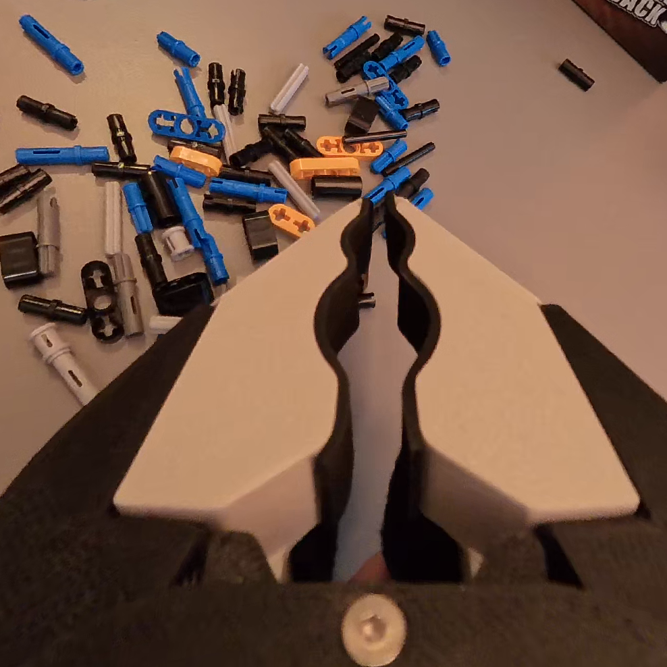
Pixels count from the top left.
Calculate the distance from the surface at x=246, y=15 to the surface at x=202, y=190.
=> 7.6 cm
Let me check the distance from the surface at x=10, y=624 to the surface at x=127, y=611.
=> 1.3 cm
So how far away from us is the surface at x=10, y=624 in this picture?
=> 6.1 cm
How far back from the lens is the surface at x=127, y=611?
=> 5.7 cm
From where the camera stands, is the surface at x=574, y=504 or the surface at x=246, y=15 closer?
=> The surface at x=574, y=504
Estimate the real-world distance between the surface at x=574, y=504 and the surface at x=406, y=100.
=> 16.3 cm
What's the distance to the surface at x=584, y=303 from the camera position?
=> 18.6 cm
